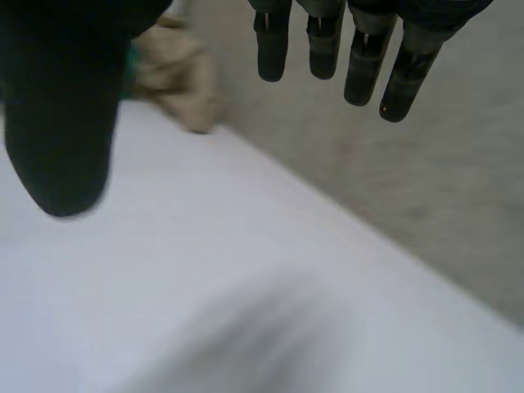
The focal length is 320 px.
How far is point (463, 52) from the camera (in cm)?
51.4
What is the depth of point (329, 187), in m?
0.676
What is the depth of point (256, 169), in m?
0.640
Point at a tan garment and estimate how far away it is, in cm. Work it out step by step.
Pixel: (176, 77)
Endpoints: (173, 15), (173, 118)
Size in the image = 118 - 15 = 103 px
Actual size ~ 22.7 cm
Distance = focal length * actual size / size in the image = 320 * 22.7 / 103 = 70.5 cm
